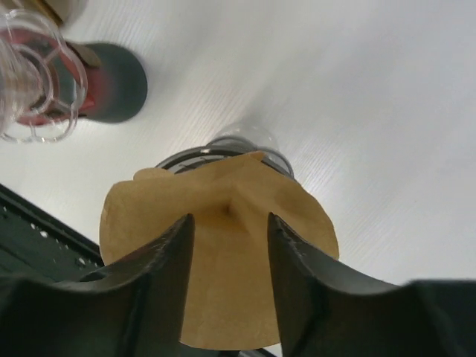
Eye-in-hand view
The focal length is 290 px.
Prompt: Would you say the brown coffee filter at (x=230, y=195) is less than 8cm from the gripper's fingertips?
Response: yes

